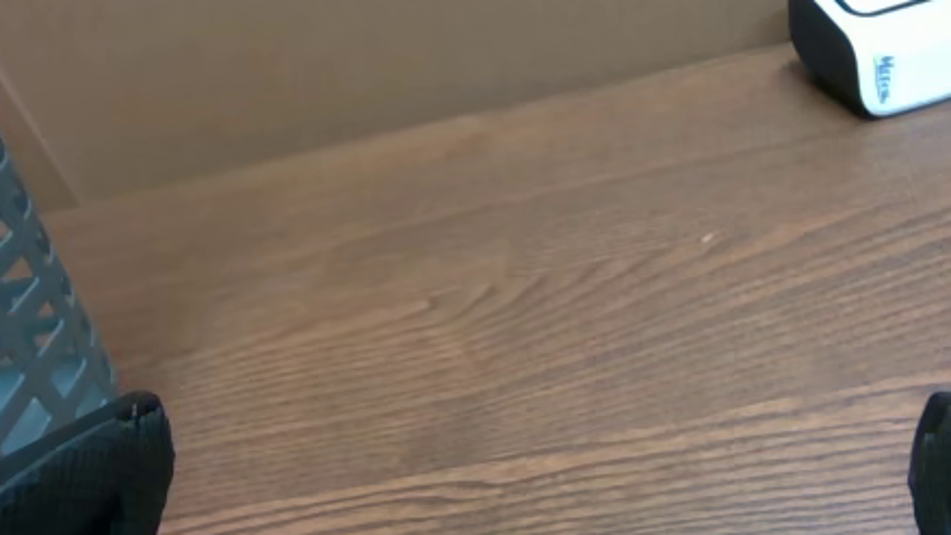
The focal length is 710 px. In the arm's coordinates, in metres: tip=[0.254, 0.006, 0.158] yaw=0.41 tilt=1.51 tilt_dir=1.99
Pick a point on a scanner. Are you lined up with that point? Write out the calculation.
Scanner: pixel (887, 20)
Where the gripper would land if lowered straight down: below the picture
Gap right in the picture: about 0.209 m
Gap up in the picture: about 0.371 m
Picture right, in the arm's axes = (cos(yaw), sin(yaw)) = (cos(0.41), sin(0.41)) = (0.917, 0.399)
Picture up, in the arm's axes = (-sin(yaw), cos(yaw)) = (-0.399, 0.917)
Move = gap right * picture right + gap up * picture up = 0.209 * (0.917, 0.399) + 0.371 * (-0.399, 0.917) = (0.044, 0.424) m
New position = tip + move = (0.254, 0.006) + (0.044, 0.424) = (0.298, 0.430) m
Distance to move = sqrt(0.044^2 + 0.424^2) = 0.426 m
Lined up (within 0.02 m)? 0.426 >= 0.02, so no
